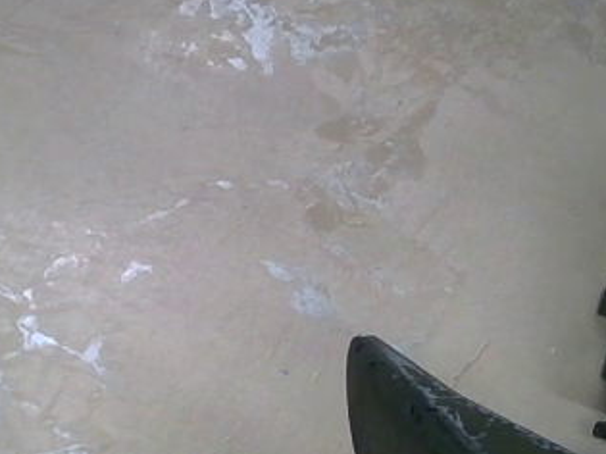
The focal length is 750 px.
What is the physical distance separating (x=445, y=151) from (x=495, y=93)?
0.035 metres

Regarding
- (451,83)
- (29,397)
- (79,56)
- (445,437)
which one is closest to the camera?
(445,437)

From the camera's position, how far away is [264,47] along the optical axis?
32.4 cm

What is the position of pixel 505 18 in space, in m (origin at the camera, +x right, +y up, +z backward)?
(0.088, 0.092, -0.342)

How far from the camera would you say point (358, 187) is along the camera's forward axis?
12.69 inches

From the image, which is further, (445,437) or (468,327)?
(468,327)

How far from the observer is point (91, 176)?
1.006ft

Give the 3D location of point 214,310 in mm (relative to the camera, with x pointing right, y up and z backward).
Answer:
(-37, -35, -307)

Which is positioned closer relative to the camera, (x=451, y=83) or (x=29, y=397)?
(x=29, y=397)

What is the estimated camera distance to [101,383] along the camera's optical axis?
29.7 centimetres

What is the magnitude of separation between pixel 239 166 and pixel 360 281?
70mm

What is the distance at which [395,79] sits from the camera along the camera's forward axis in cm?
33.1

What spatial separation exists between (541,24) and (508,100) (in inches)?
1.53

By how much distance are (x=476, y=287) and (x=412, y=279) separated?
0.089 ft

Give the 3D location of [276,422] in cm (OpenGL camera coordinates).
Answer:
(-1.1, -7.9, -30.5)

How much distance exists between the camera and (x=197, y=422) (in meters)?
0.301

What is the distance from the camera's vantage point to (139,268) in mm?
305

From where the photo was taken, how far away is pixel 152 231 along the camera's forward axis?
30.7 centimetres

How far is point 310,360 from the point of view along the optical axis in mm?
310

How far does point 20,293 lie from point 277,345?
108mm

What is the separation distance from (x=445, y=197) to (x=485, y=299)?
4.6 cm

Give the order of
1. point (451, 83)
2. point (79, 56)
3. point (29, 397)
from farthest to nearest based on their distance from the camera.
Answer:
1. point (451, 83)
2. point (79, 56)
3. point (29, 397)

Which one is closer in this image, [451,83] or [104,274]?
[104,274]
